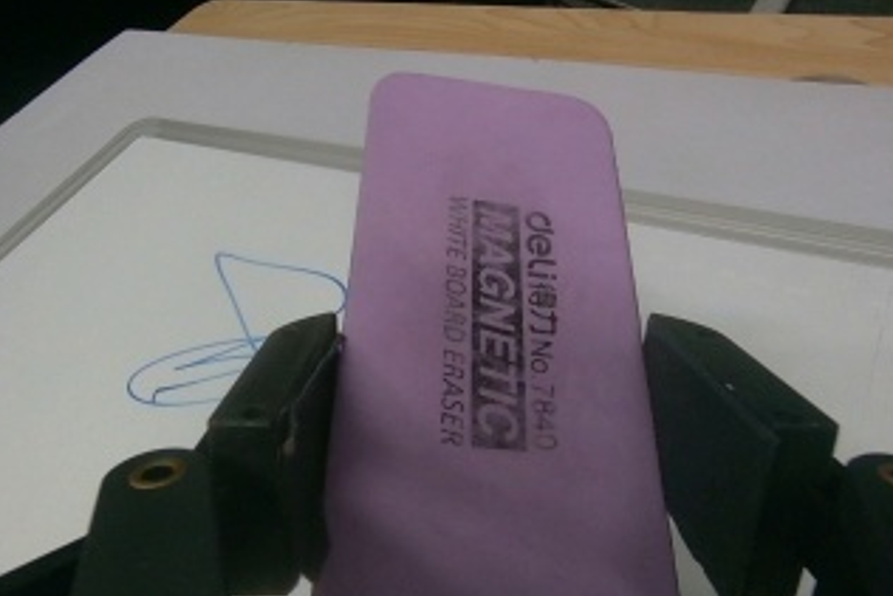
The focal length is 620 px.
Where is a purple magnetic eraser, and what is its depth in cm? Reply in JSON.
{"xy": [501, 563], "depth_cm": 8.1}
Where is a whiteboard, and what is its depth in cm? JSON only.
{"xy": [69, 368], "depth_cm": 28.0}
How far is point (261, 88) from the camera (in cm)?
41.6
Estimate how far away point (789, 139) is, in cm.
27.0
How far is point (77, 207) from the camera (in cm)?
36.2
